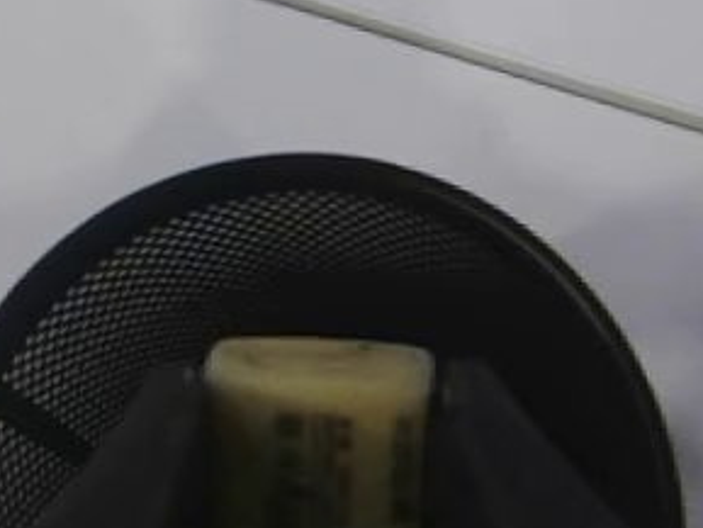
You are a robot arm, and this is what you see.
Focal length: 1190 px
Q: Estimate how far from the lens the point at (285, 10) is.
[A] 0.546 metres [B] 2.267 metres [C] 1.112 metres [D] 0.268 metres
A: D
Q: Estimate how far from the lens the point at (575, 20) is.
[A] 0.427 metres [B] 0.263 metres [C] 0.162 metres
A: B
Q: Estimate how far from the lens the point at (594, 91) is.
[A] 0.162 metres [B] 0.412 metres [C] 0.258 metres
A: C
